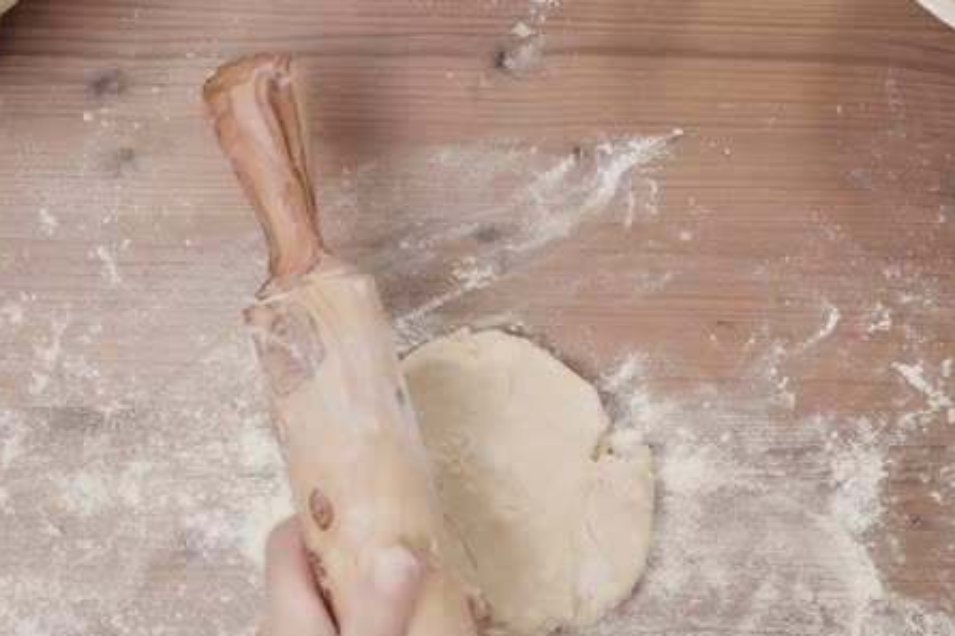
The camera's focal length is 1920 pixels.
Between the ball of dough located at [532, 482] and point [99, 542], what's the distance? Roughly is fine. Looks like 20cm.
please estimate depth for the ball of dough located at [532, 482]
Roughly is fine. Somewhere near 84cm.
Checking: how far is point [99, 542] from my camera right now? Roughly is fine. It's about 87cm away.
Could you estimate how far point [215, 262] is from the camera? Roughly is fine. That's 87cm.
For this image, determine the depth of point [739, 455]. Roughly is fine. 87cm or so.
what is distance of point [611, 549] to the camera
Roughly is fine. About 84cm from the camera.
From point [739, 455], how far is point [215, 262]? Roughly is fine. Looks like 25cm.
